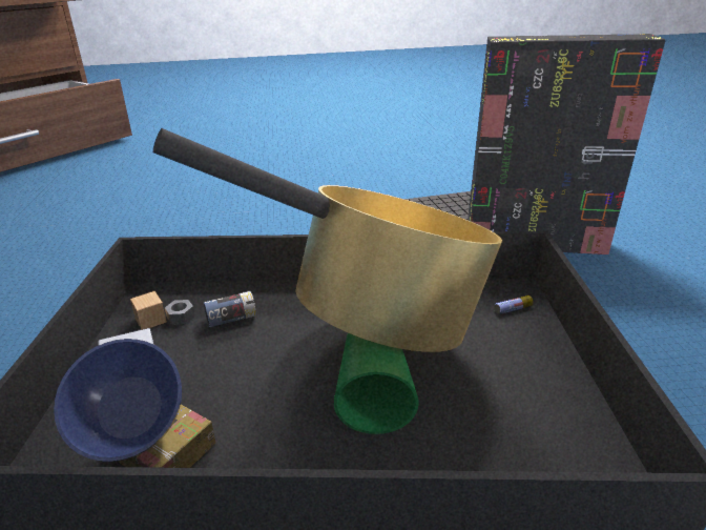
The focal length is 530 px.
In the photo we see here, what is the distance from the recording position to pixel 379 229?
0.48m

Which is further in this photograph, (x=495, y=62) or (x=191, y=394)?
(x=495, y=62)

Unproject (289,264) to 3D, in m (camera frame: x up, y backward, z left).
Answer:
(0.001, -0.751, 0.092)

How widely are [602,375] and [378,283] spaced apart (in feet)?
0.88

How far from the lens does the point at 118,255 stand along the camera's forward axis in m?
0.71

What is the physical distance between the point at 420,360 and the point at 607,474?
24.8cm

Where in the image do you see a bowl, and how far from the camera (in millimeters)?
(118, 400), 485 millimeters

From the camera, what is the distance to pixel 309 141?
136.7cm

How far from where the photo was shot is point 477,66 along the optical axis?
2.23 metres

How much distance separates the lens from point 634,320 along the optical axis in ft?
2.24

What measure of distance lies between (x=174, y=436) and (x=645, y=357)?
1.712 ft

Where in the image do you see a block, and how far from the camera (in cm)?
[148, 310], 65.5 cm

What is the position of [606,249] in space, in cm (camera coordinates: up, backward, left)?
(2.3, -82.4, -38.6)

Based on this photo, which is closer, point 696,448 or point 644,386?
point 696,448

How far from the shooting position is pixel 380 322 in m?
0.50

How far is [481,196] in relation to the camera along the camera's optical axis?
80.7cm

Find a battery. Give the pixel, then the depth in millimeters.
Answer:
(513, 305), 687 millimeters

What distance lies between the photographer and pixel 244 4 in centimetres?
251.6

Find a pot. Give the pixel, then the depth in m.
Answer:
(370, 255), 0.484 m

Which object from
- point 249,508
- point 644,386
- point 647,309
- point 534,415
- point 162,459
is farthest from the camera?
point 647,309

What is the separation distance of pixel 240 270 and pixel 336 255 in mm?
294
